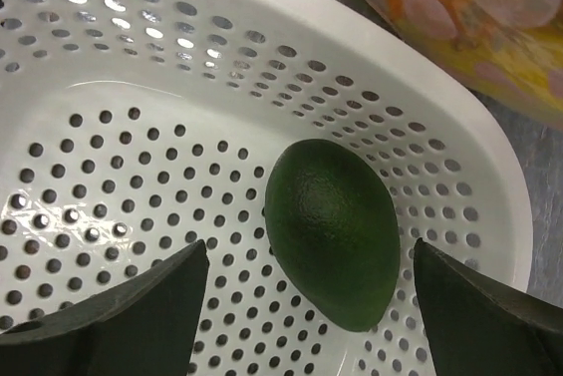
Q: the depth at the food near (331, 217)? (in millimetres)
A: 159 mm.
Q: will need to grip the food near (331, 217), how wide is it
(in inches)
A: 3.2 in.
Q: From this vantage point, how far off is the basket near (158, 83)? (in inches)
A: 7.1 in.
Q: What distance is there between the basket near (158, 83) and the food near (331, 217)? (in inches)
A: 4.0 in.
